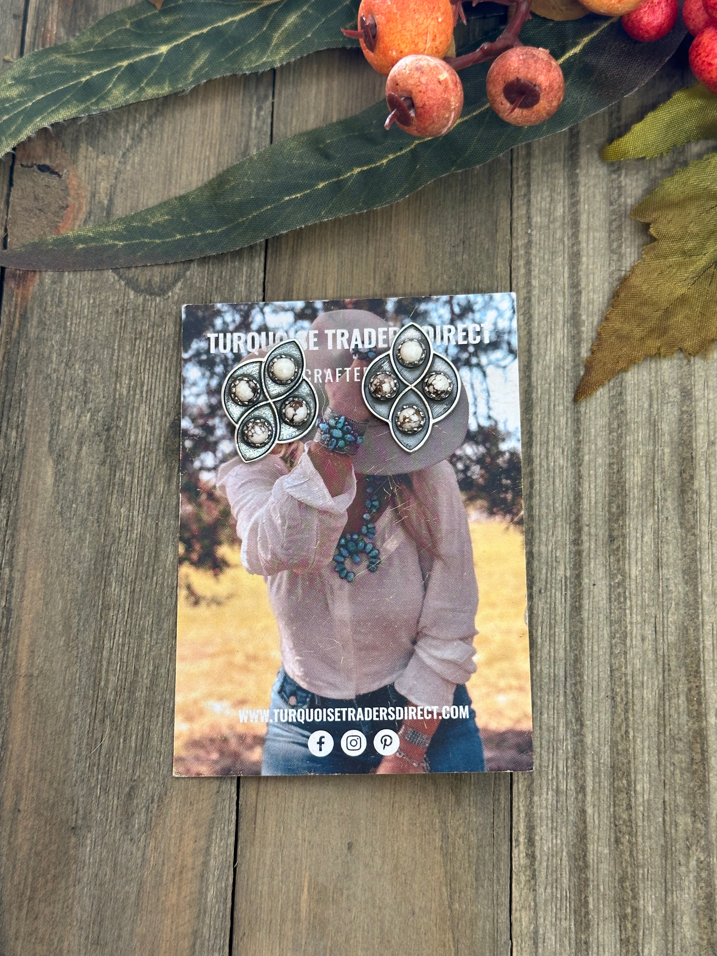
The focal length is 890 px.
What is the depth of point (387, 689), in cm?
18.7
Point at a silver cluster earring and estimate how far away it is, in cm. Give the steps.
Position in the image: (411, 387)
Opposite edges: (409, 451), (413, 322)
Apparent size = √((413 - 409)² + (451 - 322)²) = 129 px
True size ≈ 2.8 cm
Distance = focal length · true size / apparent size = 890 · 2.8 / 129 = 19.3 cm
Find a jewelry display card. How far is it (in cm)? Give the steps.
Position in the image: (350, 541)
Opposite edges: (350, 770), (354, 300)
Apparent size = √((354 - 350)² + (770 - 300)²) = 470 px
True size ≈ 10.0 cm
Distance = focal length · true size / apparent size = 890 · 10.0 / 470 = 18.9 cm
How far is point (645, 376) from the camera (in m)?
0.193
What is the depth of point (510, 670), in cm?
18.6
